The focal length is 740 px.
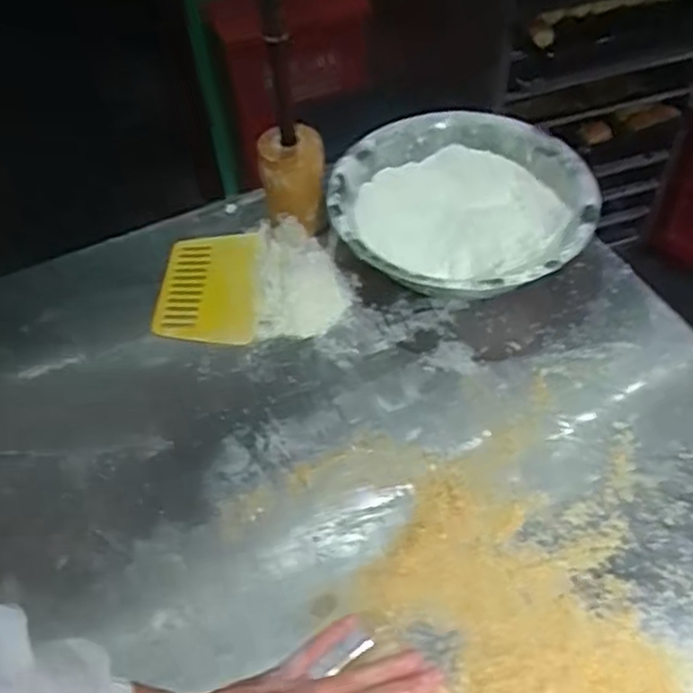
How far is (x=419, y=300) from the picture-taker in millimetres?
824

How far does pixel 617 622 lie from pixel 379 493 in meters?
0.222

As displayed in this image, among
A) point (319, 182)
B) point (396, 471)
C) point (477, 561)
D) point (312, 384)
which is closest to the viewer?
point (477, 561)

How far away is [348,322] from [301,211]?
16.0cm

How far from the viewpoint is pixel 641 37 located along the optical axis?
4.703ft

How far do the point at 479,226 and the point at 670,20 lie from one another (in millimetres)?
874

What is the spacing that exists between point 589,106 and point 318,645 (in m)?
1.289

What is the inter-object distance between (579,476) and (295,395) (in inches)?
11.20

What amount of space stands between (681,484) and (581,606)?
0.155 metres

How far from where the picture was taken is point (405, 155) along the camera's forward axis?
3.018ft

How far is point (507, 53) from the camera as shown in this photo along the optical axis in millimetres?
1309

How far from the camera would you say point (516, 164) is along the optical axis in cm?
89.2

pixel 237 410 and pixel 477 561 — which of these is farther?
pixel 237 410

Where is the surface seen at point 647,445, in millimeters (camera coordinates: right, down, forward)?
(281, 92, 687)

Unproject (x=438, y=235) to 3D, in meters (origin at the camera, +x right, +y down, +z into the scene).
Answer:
(0.112, -0.136, 0.906)

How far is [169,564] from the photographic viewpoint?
0.643 m

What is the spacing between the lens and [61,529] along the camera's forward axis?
67.6 cm

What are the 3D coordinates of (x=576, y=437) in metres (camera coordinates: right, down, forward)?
(0.219, 0.086, 0.700)

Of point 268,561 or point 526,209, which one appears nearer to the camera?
point 268,561

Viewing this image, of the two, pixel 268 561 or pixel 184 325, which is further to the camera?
pixel 184 325

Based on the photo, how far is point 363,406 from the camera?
735 millimetres

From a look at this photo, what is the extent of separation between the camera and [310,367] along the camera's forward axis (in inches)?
30.64

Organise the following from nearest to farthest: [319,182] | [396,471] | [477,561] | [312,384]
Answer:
[477,561]
[396,471]
[312,384]
[319,182]
